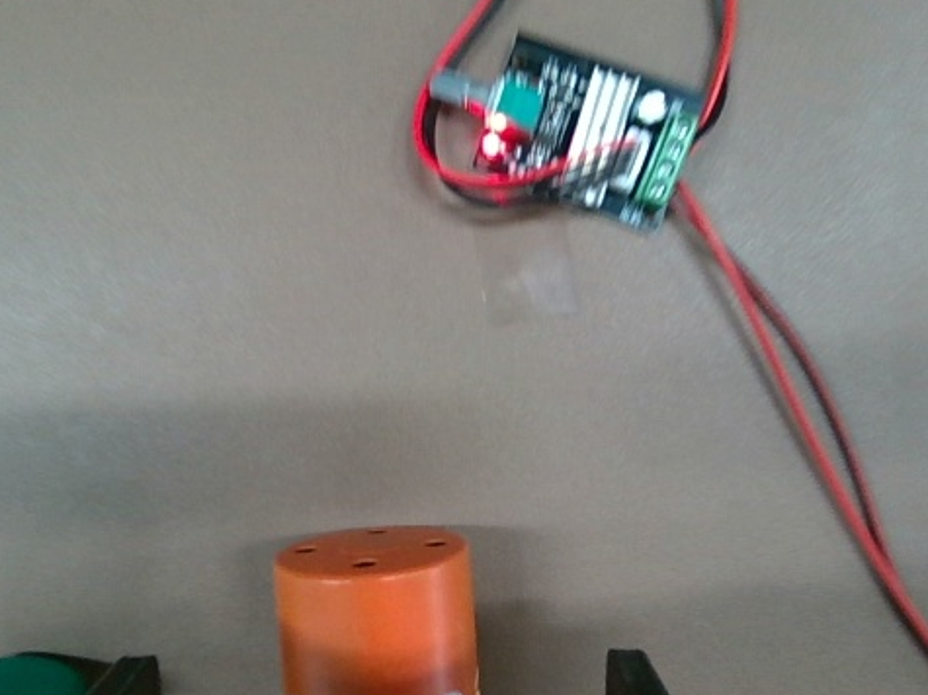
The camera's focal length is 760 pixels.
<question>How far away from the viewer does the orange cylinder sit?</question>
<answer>Somewhere near 14.9 centimeters.</answer>
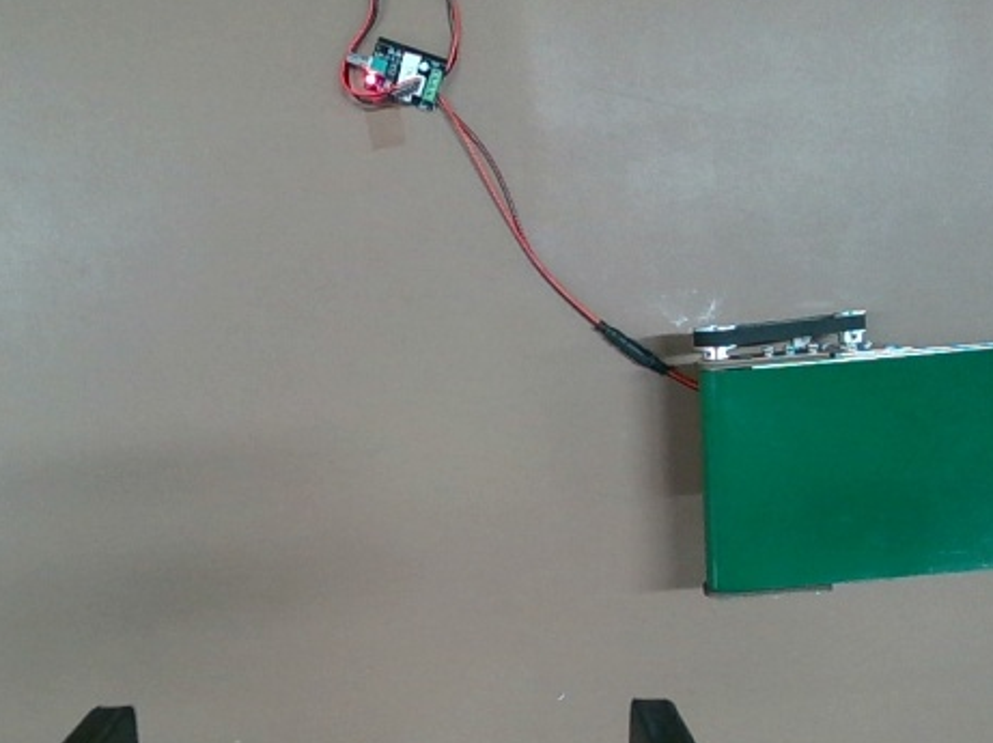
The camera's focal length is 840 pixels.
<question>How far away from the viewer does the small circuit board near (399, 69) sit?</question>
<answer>Somewhere near 55.5 centimeters.</answer>
